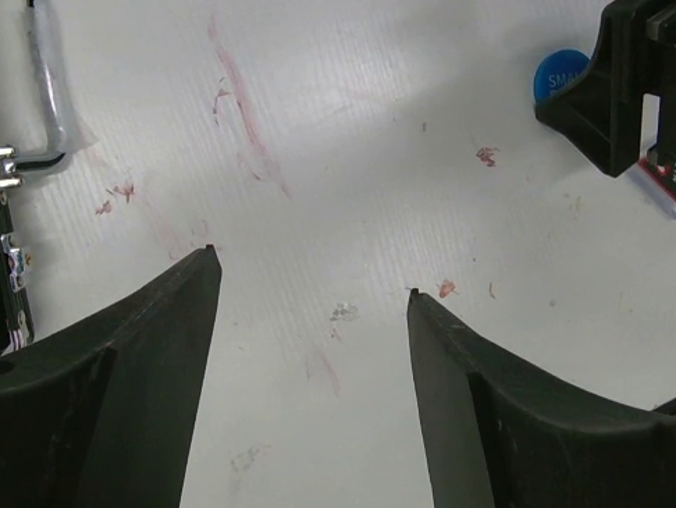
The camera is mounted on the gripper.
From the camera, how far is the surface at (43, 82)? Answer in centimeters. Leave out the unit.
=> 27.6
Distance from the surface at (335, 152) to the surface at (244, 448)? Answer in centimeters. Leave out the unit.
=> 19.2
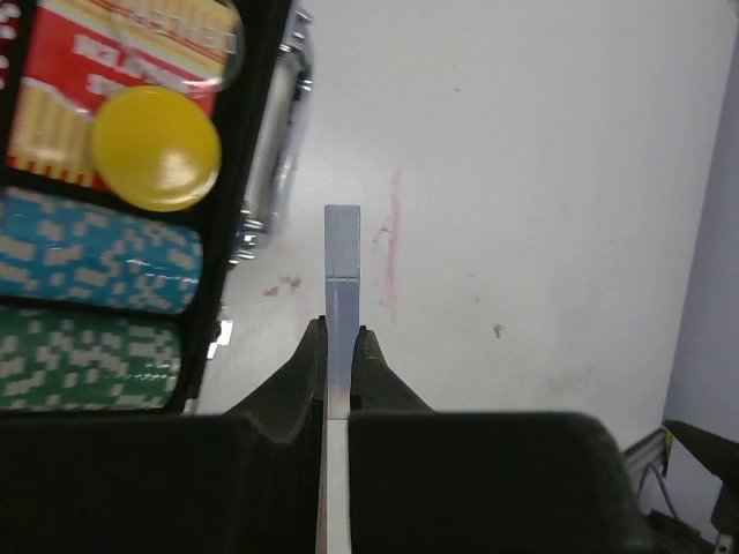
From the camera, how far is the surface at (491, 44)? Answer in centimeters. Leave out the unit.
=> 35.3
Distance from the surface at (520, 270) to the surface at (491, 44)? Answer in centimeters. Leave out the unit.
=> 19.9
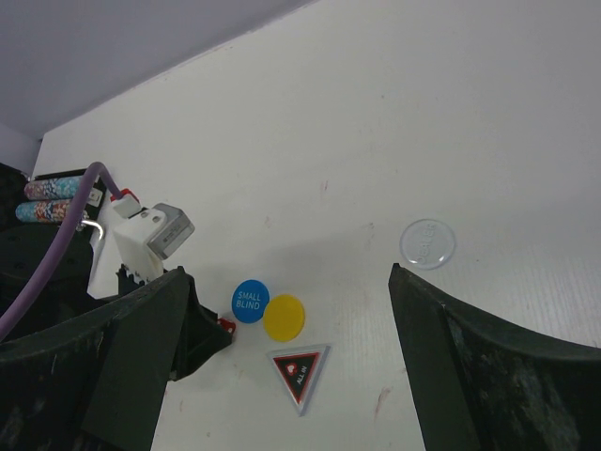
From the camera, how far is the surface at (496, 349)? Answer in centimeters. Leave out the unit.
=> 6.9
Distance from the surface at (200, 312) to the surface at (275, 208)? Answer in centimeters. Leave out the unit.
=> 16.3
